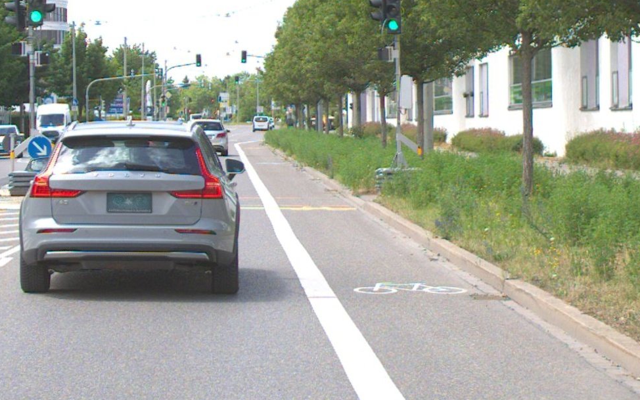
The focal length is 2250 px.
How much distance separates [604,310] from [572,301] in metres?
0.75

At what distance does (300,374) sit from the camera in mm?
13431

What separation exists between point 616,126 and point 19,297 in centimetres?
4454

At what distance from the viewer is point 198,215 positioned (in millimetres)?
17944

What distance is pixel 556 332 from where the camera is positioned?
1607 centimetres

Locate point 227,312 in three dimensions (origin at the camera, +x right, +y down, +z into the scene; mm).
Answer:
(-719, 871, 17494)

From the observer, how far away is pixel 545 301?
18.0 meters

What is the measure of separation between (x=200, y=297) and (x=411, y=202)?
660 inches

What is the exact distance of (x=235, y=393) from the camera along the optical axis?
12.5 meters

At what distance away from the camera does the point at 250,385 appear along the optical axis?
1286cm

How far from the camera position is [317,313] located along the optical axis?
17320 mm

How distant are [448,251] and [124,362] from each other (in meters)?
11.9

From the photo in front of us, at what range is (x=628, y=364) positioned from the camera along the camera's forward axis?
14.1 meters

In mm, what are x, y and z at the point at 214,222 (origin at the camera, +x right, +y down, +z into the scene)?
(-844, 184, 17970)

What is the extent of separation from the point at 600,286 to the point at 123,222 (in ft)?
12.4

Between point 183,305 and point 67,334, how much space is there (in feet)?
8.56

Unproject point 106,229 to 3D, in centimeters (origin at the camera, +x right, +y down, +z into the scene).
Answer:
(-170, 23, 1786)

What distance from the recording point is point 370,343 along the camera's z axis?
49.9 ft
